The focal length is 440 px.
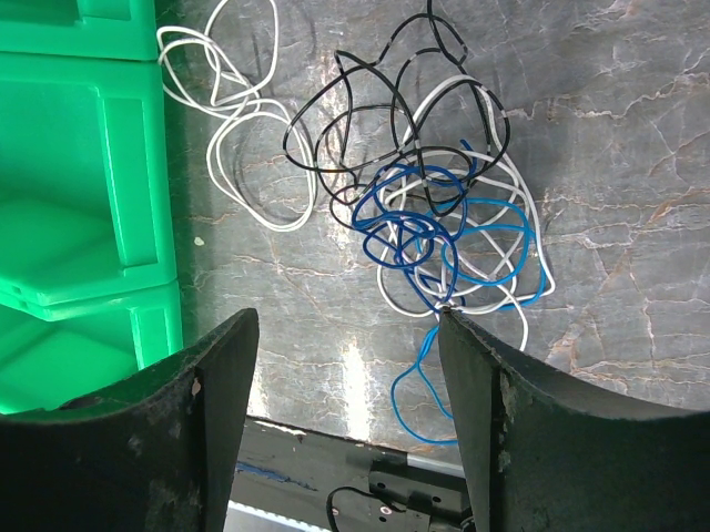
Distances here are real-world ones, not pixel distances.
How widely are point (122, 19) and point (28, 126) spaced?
5.73 inches

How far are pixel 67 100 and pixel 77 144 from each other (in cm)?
2.6

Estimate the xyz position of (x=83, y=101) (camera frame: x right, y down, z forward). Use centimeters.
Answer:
(-15.8, -9.7, 25.2)

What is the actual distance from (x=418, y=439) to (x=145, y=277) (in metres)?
0.202

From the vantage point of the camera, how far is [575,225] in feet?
0.652

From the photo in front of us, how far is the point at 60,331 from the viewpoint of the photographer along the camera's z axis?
359 millimetres

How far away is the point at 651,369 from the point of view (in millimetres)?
219

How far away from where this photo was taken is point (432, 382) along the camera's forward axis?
0.879ft

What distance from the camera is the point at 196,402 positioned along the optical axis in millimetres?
91

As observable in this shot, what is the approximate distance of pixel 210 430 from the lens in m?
0.099

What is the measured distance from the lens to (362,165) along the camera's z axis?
0.714 ft

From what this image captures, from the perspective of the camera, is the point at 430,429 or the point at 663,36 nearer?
the point at 663,36

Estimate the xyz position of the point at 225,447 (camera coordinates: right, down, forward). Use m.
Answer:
(-0.033, 0.046, 0.111)

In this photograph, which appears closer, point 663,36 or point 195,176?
point 663,36

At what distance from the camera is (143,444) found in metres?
0.068

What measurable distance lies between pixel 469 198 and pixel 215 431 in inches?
5.86

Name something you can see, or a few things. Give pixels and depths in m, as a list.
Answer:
- grey marbled worktop [621, 166]: 0.182 m

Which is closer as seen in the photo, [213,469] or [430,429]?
[213,469]
